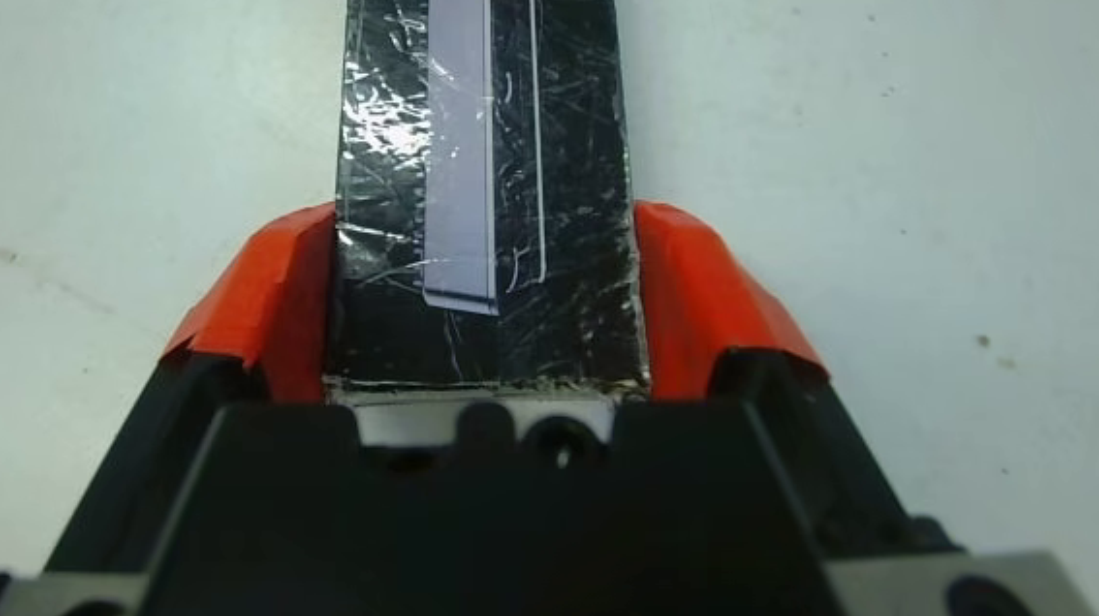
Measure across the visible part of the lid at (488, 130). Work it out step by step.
Actual span ≈ 5.6 cm
Endpoints: (342, 135), (625, 127)
Span in the image = √((625 - 342)² + (135 - 127)²) = 283 px
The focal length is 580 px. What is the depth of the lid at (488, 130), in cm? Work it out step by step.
Distance = focal length · actual span / span in the image = 580 · 5.6 / 283 = 11.5 cm
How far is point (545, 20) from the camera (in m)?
0.121
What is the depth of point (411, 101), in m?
0.117
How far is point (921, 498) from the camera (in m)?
0.121
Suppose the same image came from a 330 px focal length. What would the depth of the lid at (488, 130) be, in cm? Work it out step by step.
Distance = focal length · actual span / span in the image = 330 · 5.6 / 283 = 6.5 cm
